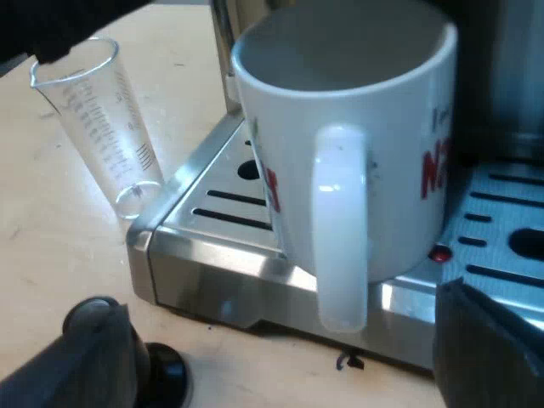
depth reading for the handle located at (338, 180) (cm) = 15.4
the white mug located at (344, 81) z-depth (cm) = 23.1
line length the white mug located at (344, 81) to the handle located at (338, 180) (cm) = 9.1
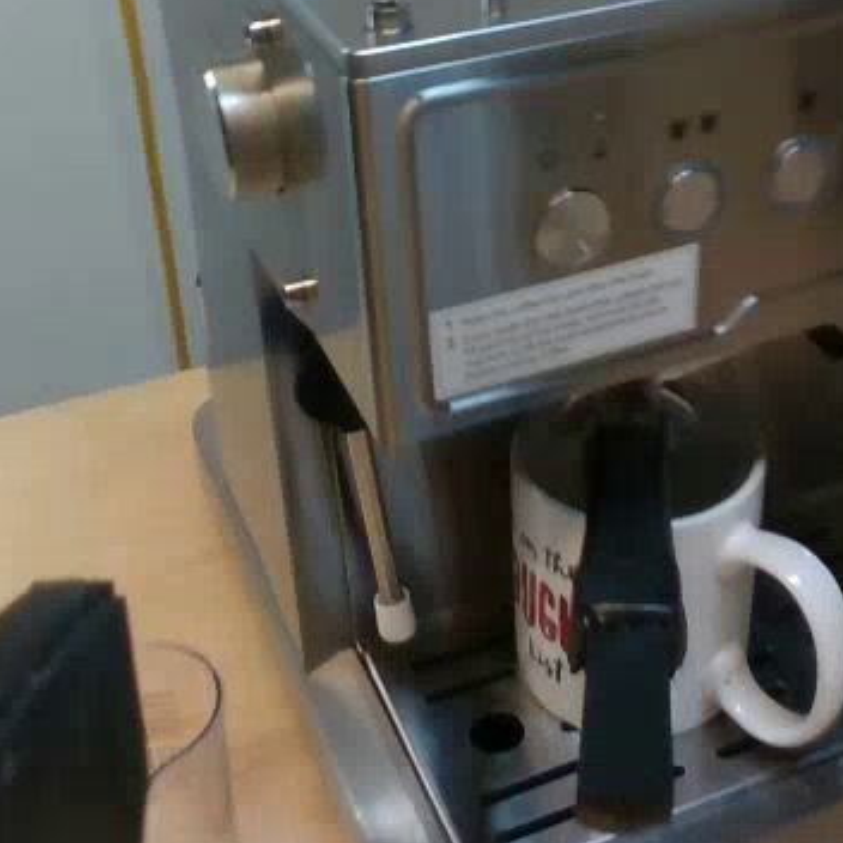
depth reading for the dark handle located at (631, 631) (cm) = 33.4
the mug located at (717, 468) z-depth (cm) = 45.1
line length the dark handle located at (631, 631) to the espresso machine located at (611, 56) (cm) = 13.0
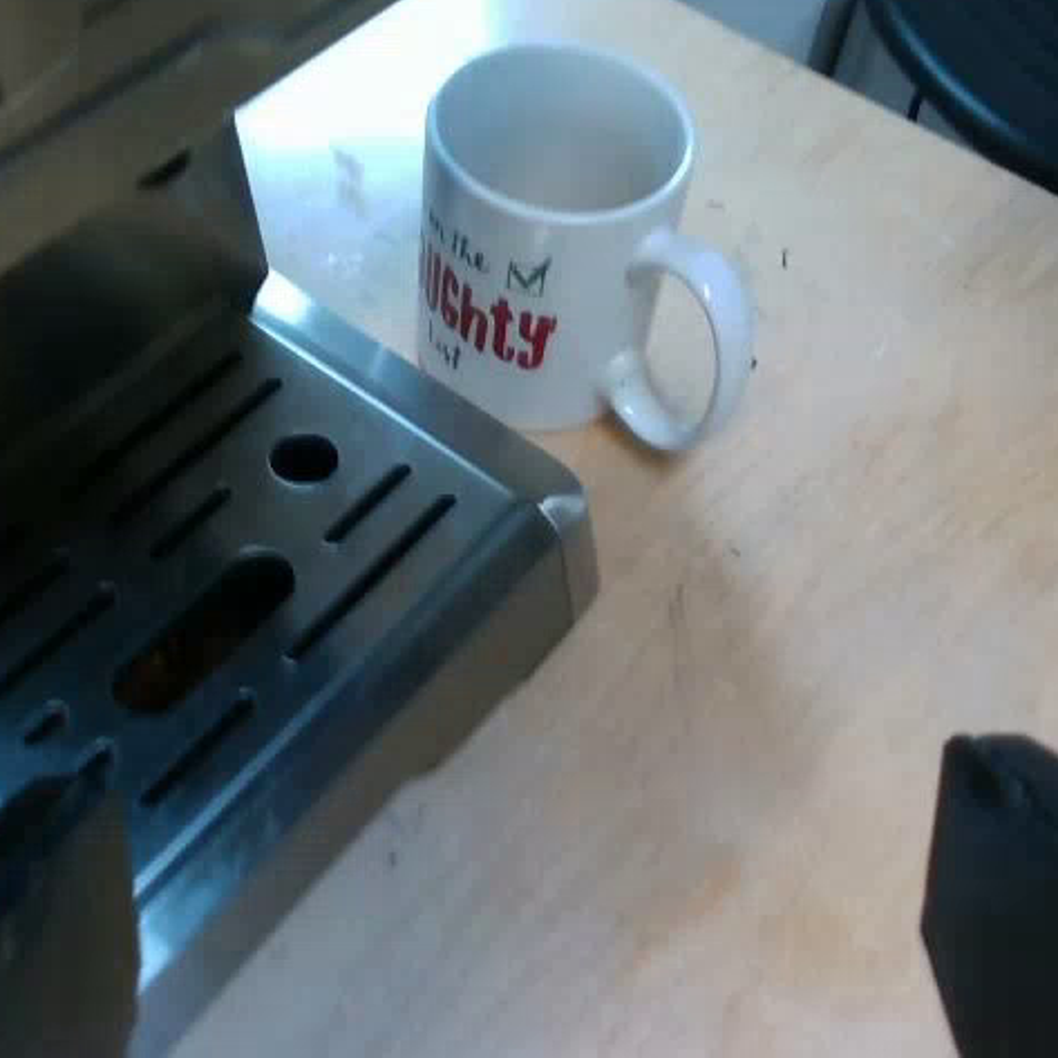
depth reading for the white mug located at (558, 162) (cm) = 45.3
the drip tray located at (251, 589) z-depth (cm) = 35.1
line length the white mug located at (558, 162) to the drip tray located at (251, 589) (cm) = 19.3
